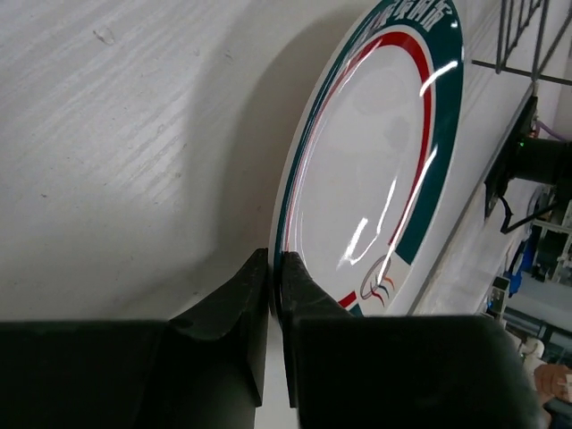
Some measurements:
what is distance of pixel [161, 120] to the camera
10.6 cm

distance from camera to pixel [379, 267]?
23.2 cm

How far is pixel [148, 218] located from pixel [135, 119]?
3.1 cm

